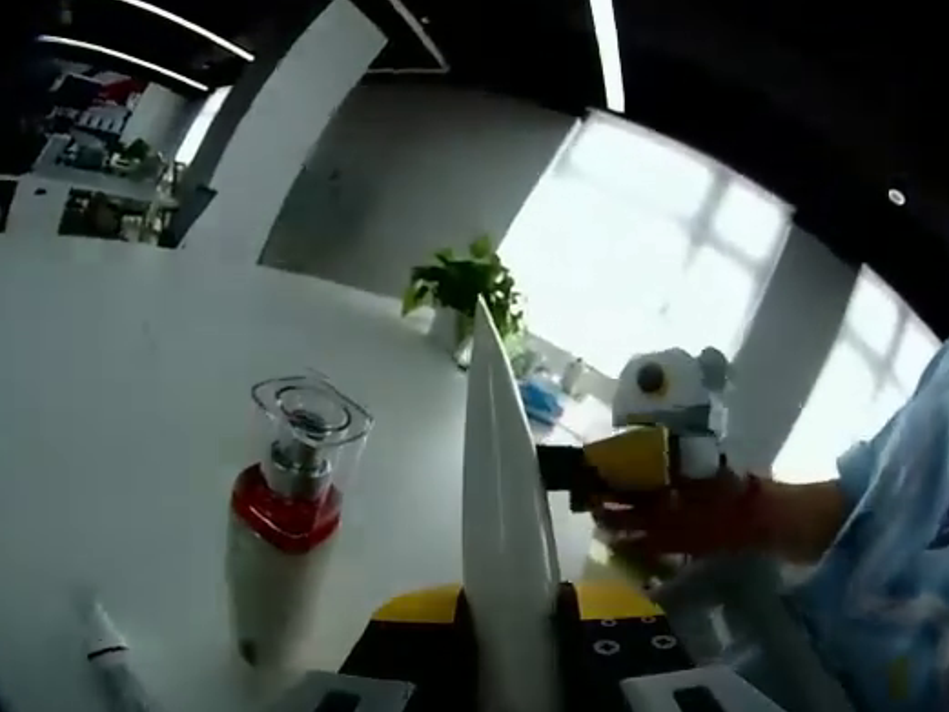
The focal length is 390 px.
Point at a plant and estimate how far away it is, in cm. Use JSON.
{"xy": [450, 281], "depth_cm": 111.9}
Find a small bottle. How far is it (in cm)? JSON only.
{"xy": [285, 498], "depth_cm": 11.5}
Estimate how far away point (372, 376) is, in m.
0.663
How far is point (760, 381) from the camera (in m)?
2.125
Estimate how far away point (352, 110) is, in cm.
239.9
